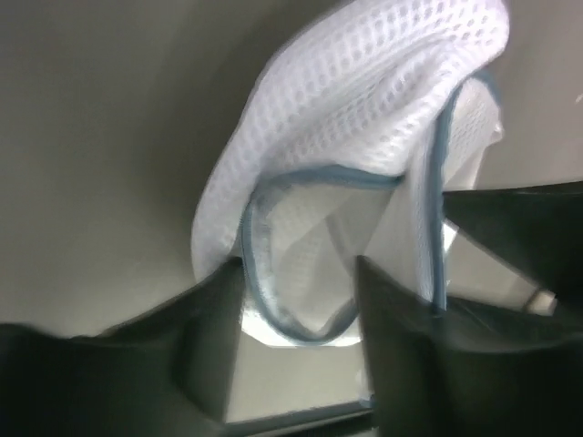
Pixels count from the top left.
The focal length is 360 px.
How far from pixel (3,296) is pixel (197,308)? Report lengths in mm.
83 mm
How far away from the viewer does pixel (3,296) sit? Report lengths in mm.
122 mm
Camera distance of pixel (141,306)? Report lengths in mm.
153 mm
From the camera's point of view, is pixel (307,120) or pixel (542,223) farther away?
Pixel (542,223)
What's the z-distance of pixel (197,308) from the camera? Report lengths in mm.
90 mm
